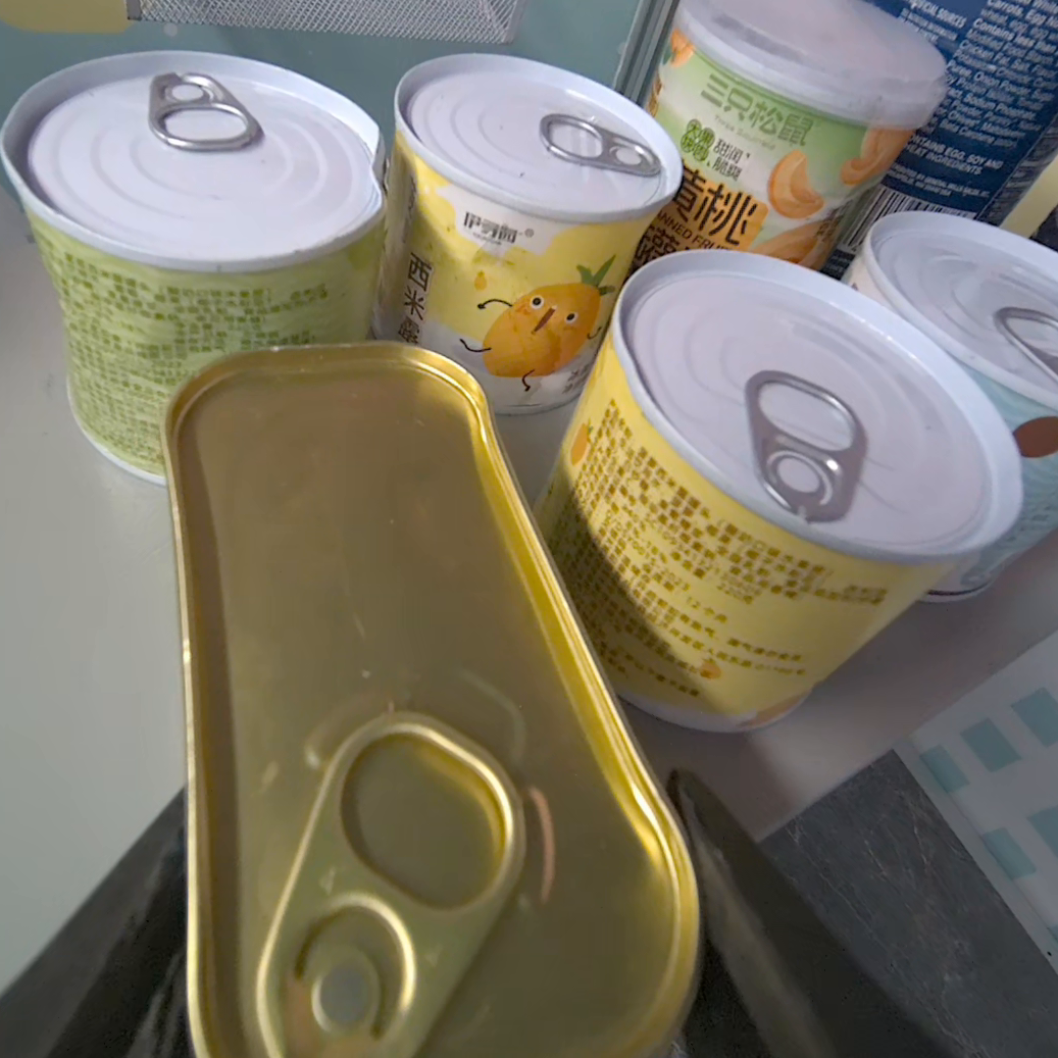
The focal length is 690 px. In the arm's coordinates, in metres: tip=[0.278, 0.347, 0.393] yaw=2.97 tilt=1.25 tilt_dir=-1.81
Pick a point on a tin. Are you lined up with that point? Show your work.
Tin: at (445, 905)
Going straight down, the gripper lands at: (438, 822)
Error right in the image ~ -0.004 m
Error up in the image ~ -0.014 m
Image right, in the arm's axes = (cos(yaw), sin(yaw)) = (cos(2.97), sin(2.97)) = (-0.985, 0.171)
Image up, in the arm's axes = (-sin(yaw), cos(yaw)) = (-0.171, -0.985)
Move = error right * image right + error up * image up = -0.004 * (-0.985, 0.171) + (-0.014) * (-0.171, -0.985) = (0.006, 0.013) m
Target = tip + move = (0.278, 0.347) + (0.006, 0.013) = (0.284, 0.360) m
Distance to move = sqrt(0.006**2 + 0.013**2) = 0.014 m
Lined up (within 0.02 m)? 0.014 < 0.02, so yes
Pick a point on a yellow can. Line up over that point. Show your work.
Yellow can: at (193, 179)
Going straight down, the gripper lands at: (438, 822)
Error right in the image ~ -0.054 m
Error up in the image ~ 0.097 m
Image right, in the arm's axes = (cos(yaw), sin(yaw)) = (cos(2.97), sin(2.97)) = (-0.985, 0.171)
Image up, in the arm's axes = (-sin(yaw), cos(yaw)) = (-0.171, -0.985)
Move = error right * image right + error up * image up = -0.054 * (-0.985, 0.171) + 0.097 * (-0.171, -0.985) = (0.037, -0.105) m
Target = tip + move = (0.278, 0.347) + (0.037, -0.105) = (0.315, 0.242) m
Distance to move = sqrt(0.037**2 + (-0.105)**2) = 0.111 m
Lined up already (within 0.02 m)? 0.111 >= 0.02, so no
